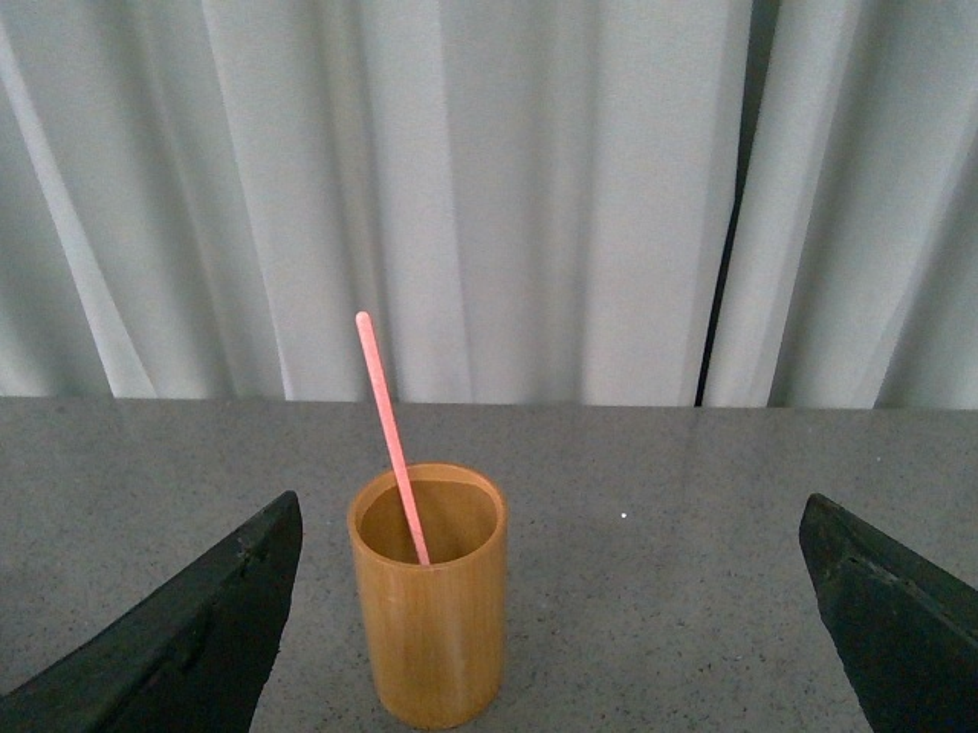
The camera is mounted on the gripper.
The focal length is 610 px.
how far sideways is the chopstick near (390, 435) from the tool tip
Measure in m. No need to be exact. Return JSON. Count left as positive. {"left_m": 0.06}
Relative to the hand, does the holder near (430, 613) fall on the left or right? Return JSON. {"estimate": "left"}
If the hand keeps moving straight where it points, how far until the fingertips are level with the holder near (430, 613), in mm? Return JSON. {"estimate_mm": 117}
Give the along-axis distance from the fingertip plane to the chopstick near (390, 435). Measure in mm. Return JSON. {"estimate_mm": 193}
